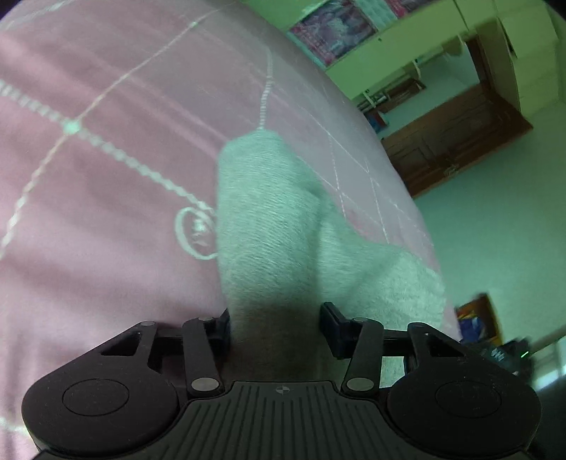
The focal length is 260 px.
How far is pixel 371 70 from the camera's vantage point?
1544 mm

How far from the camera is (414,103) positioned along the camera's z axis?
429.4 centimetres

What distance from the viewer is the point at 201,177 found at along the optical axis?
0.596ft

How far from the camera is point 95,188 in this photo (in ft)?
0.377

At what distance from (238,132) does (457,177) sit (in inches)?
106.96

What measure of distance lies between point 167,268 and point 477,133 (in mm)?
2979

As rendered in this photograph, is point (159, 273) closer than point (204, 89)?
Yes

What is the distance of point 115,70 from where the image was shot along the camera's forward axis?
154 mm

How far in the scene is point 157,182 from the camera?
5.87 inches

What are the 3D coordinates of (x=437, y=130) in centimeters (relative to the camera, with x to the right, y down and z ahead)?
(169.5, -127.4, 236.1)

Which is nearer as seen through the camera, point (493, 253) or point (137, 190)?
point (137, 190)

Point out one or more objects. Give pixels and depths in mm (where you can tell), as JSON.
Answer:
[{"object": "pink bedspread", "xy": [88, 197], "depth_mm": 110}, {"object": "poster", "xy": [332, 32], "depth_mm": 1286}, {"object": "stitched round emblem", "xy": [196, 228], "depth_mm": 161}, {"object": "grey pants", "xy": [268, 219]}]

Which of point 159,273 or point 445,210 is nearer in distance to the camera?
point 159,273

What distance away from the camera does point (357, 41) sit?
1343mm

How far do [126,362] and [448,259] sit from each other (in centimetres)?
251.9

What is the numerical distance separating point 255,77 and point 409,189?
8.137 ft

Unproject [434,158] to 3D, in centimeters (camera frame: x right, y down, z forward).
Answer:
(156.3, -90.9, 231.6)

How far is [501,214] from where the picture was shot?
176.8 cm
